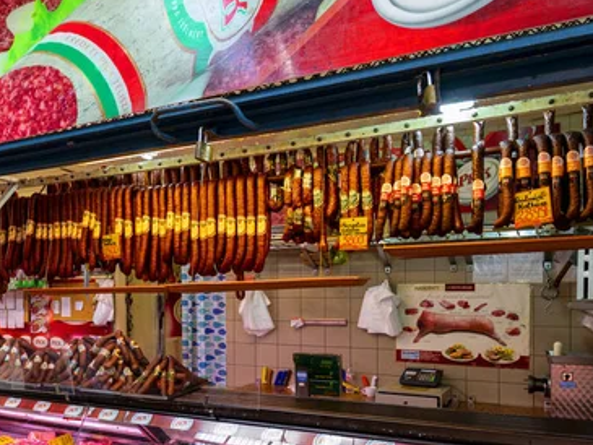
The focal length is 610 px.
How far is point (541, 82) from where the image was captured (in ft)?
5.51

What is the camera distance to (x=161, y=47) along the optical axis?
6.91 ft

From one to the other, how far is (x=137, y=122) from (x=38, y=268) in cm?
152

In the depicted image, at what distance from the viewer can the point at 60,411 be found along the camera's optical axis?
321 centimetres

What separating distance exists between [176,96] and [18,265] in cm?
180

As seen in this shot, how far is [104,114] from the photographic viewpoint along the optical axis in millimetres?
2201

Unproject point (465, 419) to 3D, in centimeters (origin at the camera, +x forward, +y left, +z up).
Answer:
(294, -77, -91)

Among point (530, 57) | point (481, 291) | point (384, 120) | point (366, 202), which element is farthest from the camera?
point (481, 291)

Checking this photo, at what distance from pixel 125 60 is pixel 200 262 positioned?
107 cm

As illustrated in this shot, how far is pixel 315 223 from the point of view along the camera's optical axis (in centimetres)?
277

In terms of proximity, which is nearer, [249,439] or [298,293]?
[249,439]

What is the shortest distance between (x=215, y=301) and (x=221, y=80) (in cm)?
740

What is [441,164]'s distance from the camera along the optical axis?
2.59m

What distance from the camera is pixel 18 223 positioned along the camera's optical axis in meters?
3.26

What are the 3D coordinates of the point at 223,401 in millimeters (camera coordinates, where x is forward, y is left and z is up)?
(3213, 393, -953)

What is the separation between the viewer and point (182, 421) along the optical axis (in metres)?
3.01

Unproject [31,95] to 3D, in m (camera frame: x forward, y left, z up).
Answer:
(2.38, 1.09, 0.53)

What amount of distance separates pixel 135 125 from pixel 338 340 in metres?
6.66

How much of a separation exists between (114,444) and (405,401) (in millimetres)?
4437

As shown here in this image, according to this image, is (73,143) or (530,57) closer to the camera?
(530,57)

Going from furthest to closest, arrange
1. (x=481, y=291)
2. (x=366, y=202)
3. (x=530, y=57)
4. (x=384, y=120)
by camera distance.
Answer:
(x=481, y=291) → (x=366, y=202) → (x=384, y=120) → (x=530, y=57)

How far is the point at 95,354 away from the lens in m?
3.81

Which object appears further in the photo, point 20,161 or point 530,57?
point 20,161
